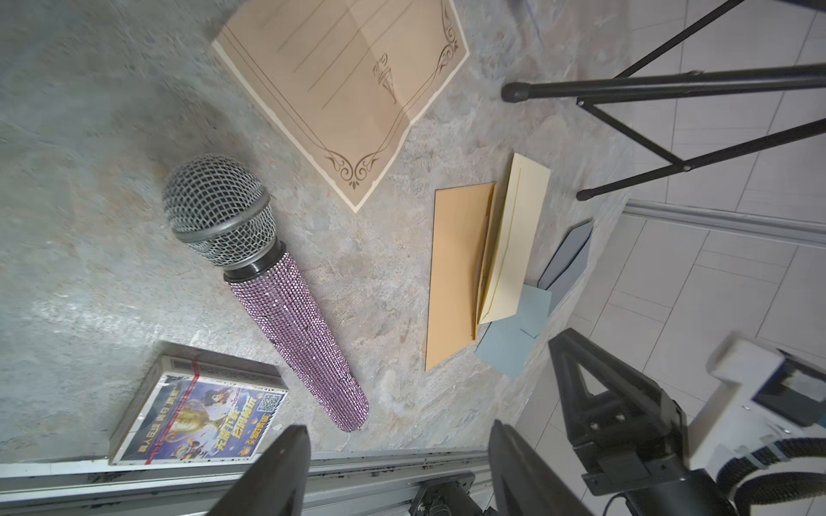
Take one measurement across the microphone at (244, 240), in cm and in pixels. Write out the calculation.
Real size ≈ 16.3 cm
Edges: (180, 165), (344, 358)
Size in the image = √((344 - 180)² + (358 - 165)²) = 253 px
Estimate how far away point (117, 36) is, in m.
0.130
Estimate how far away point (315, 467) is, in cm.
31.2
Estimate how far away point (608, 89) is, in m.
0.276
